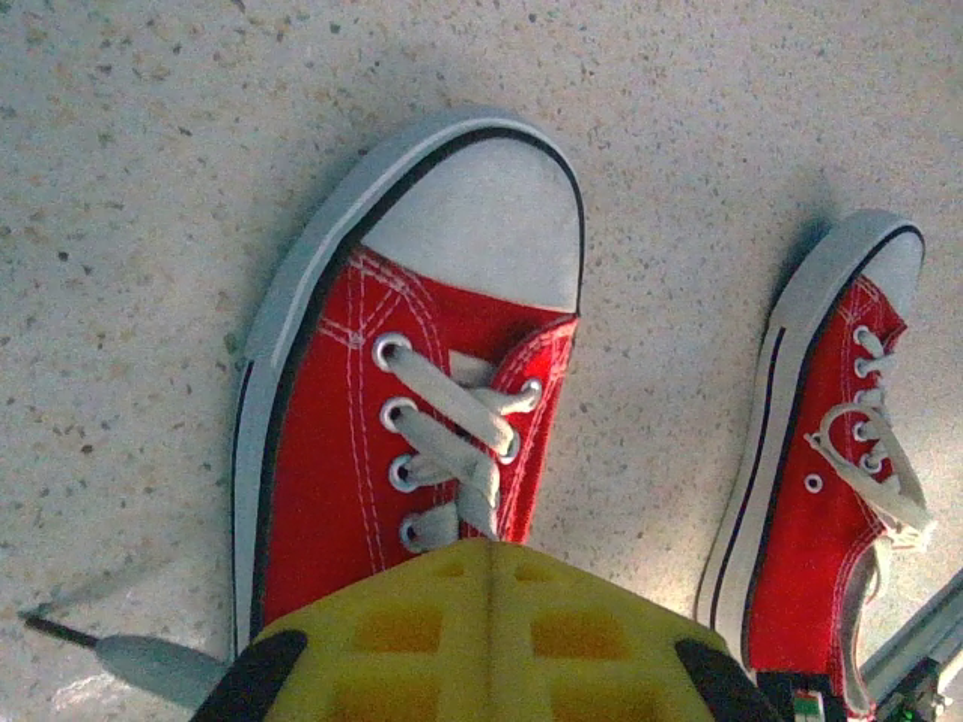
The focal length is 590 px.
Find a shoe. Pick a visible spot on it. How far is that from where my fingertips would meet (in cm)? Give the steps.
Where the fingertips would meet: at (489, 575), depth ≈ 9.3 cm
Shoe: at (407, 354), depth ≈ 14.2 cm
Forward = object depth − fingertip depth = 14.2 − 9.3 = 4.9 cm
Right of the fingertips ≈ -1.9 cm
Down from the fingertips ≈ -3.6 cm
Straight-line distance = √(forward² + right² + down²) = √(4.9² + (-1.9)² + (-3.6)²) = 6.4 cm
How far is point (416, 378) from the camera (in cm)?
14.2
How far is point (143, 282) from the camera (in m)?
0.142
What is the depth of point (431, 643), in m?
0.071
